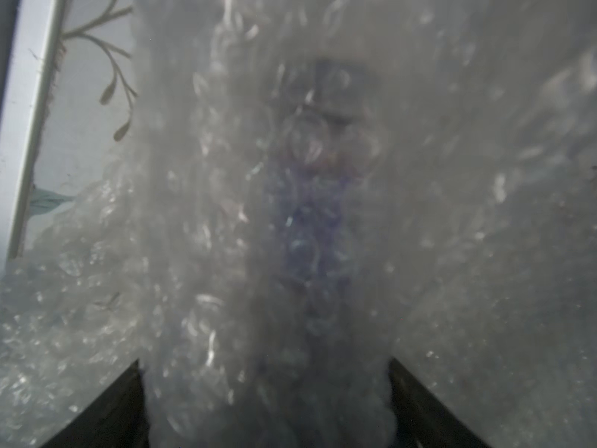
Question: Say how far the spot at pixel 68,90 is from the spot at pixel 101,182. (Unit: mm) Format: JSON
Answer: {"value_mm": 29}

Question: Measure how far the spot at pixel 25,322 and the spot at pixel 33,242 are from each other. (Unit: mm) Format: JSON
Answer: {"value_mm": 31}

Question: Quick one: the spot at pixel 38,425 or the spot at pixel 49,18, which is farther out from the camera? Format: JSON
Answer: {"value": "spot at pixel 38,425"}

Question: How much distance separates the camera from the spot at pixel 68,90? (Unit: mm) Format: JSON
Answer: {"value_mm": 74}

